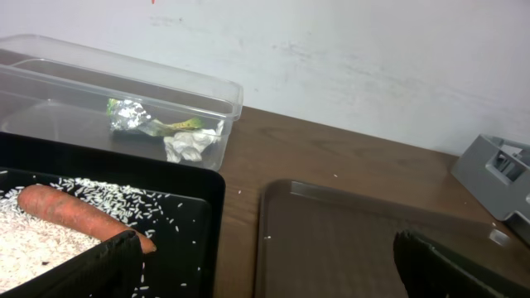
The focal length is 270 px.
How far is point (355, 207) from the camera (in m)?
0.403
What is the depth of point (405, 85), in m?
0.599
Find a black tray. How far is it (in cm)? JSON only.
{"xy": [46, 160], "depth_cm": 29.8}
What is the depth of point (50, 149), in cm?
29.4
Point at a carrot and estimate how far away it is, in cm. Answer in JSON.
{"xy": [45, 202], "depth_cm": 24.5}
